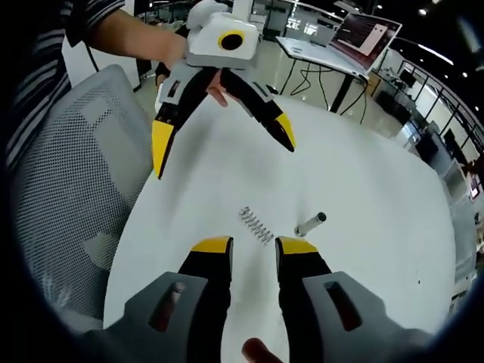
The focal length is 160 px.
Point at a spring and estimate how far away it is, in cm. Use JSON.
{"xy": [261, 232], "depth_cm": 19.1}
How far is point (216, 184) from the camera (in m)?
0.223
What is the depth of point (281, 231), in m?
0.197
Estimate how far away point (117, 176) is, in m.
0.169
